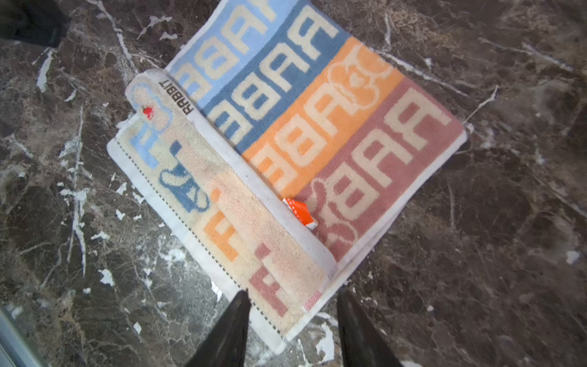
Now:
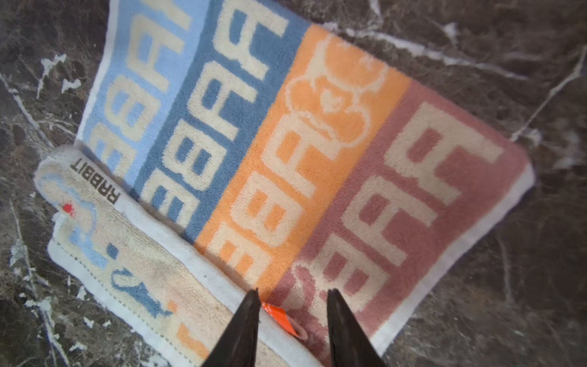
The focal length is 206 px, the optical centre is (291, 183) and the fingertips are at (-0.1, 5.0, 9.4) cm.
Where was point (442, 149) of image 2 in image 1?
[419, 115]
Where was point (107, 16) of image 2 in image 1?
[217, 1]
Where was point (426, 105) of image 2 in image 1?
[412, 89]
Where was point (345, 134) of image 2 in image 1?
[362, 100]
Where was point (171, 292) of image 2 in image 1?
[218, 182]
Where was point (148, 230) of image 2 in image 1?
[208, 137]
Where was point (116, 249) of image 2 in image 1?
[179, 146]
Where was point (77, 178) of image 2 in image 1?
[162, 91]
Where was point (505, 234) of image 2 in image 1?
[452, 183]
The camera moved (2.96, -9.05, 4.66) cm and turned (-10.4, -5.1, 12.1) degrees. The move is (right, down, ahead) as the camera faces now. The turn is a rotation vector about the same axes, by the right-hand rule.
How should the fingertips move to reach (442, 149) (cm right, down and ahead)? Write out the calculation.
Match in image 1: (419, 115)
Lens distortion: small
Corrected for the turn = (419, 115) rotated by (10.4, 5.1, -12.1) degrees = (436, 32)
Disparity in y = 32 - 149 = -117 px
Pixels from centre = 32 - 183 = -151 px
Depth = (focal length * move down - pixels from centre * move ahead) / disparity = (206 * (-9.05) - (-151) * 4.66) / (-117) = (-1864.3 - (-703.66)) / (-117) = -1160.64 / (-117) = 9.9 cm
Right of the camera = (x - centre x) * depth / focal length = (442 - 291) * 9.9 / 206 = 7.3 cm
Down from the camera = (y - centre y) * depth / focal length = (149 - 183) * 9.9 / 206 = -1.6 cm
From the fingertips = (right, down, depth) - fingertips = (7.3, -1.6, 9.9) - (-0.1, 5.0, 9.4) = (7.4, -6.6, 0.5) cm
Between the fingers? no
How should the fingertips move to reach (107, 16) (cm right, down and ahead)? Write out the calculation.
Match in image 1: (217, 1)
Lens distortion: small, but non-square pixels can throw off triangulation
Estimated depth: about 16.1 cm
Right of the camera: about -14.5 cm
Down from the camera: about -12.3 cm
From the fingertips = (right, down, depth) - fingertips = (-14.5, -12.3, 16.1) - (-0.1, 5.0, 9.4) = (-14.4, -17.3, 6.7) cm
Between the fingers? no
